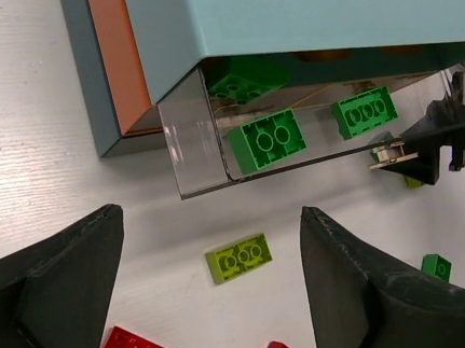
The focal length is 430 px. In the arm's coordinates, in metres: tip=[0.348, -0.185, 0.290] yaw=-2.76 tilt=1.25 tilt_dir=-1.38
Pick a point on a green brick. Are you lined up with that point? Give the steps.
Green brick: pixel (231, 261)
Spot straight below the gripper: (69, 267)
Error right in the picture ≈ 0.158 m
Error up in the picture ≈ 0.012 m
Picture right, in the arm's axes = (cos(yaw), sin(yaw)) = (cos(-2.76), sin(-2.76)) = (-0.928, -0.372)
Picture up, in the arm's axes = (-sin(yaw), cos(yaw)) = (0.372, -0.928)
Move = error right * picture right + error up * picture up = 0.158 * (-0.928, -0.372) + 0.012 * (0.372, -0.928) = (-0.142, -0.070) m
New position = tip + move = (0.348, -0.185) + (-0.142, -0.070) = (0.206, -0.255) m
Distance to move = sqrt((-0.142)^2 + (-0.070)^2) = 0.158 m
Lined up (within 0.02 m)? 0.158 >= 0.02, so no
